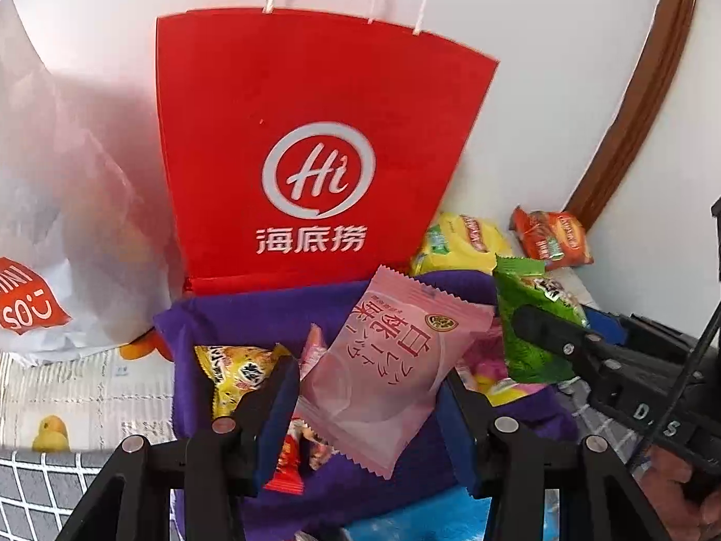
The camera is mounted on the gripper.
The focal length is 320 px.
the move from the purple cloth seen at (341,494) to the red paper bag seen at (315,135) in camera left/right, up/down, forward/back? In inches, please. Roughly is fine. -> 1 to the left, then 10 up, then 0 back
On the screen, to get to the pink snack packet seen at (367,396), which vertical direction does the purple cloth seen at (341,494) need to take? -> up
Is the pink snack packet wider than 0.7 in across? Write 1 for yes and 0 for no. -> 1
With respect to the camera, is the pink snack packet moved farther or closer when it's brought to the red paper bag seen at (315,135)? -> farther
